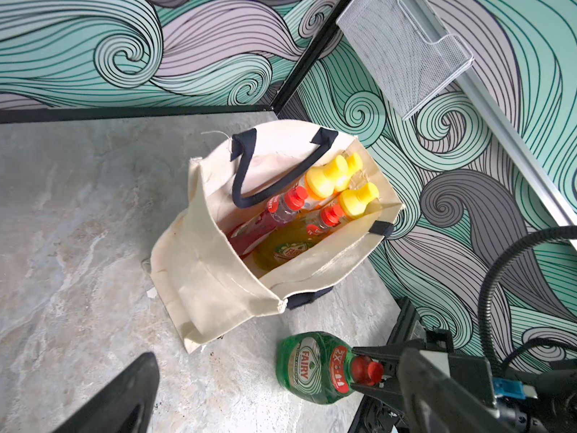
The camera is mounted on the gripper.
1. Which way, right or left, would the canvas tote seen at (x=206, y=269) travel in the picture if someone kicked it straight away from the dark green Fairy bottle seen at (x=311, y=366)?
left
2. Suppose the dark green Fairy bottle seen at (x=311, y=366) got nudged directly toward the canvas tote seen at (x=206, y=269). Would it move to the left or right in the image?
left
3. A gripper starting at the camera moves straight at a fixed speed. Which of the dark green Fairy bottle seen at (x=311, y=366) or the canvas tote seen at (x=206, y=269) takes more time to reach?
the dark green Fairy bottle
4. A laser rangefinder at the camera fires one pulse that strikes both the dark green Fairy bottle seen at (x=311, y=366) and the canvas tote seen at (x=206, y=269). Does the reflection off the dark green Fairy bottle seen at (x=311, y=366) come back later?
yes
